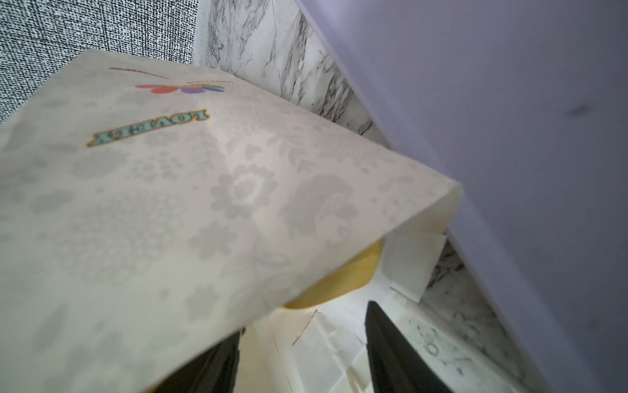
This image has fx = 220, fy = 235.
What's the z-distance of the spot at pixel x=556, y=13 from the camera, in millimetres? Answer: I'd say 62 mm.
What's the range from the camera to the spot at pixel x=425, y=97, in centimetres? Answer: Around 9.1 cm.
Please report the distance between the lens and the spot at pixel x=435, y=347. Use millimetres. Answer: Approximately 102 mm.
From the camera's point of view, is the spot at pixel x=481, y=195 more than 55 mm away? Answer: yep
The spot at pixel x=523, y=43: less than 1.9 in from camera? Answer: nope
